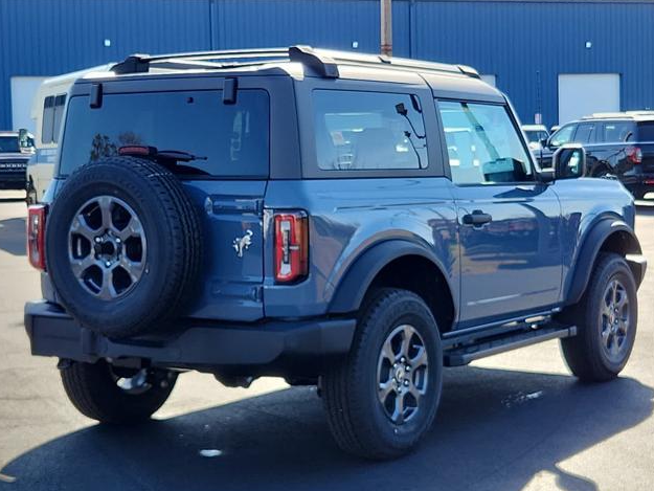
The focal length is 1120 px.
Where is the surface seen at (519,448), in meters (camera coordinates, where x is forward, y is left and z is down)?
(5.99, -1.03, 1.09)

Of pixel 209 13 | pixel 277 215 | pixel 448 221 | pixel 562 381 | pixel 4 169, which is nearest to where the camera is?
pixel 277 215

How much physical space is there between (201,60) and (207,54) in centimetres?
6

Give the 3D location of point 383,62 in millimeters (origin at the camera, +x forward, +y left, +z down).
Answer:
(6241, -315, -1020)

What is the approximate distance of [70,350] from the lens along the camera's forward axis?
5.64m

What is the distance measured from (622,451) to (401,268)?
1.51 m

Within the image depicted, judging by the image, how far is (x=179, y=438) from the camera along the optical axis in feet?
20.6

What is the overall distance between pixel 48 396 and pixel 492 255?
3.02 metres

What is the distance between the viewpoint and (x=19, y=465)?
572 cm

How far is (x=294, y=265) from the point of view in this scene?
521cm

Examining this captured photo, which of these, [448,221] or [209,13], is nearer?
[448,221]

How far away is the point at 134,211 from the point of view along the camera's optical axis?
518 cm

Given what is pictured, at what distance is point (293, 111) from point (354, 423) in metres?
1.54

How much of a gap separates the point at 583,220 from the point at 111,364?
3.23 m

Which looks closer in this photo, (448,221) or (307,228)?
(307,228)

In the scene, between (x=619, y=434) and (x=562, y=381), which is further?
(x=562, y=381)

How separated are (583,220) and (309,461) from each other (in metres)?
2.73

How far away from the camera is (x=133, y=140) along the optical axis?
579 centimetres

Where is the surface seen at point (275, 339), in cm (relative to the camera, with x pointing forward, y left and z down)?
(512, 23, 43)

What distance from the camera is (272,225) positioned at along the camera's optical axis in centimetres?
518

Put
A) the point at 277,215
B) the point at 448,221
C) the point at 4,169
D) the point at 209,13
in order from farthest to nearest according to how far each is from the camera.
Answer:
the point at 209,13
the point at 4,169
the point at 448,221
the point at 277,215

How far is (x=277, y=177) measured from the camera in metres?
5.26

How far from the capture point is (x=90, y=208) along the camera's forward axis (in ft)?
17.5
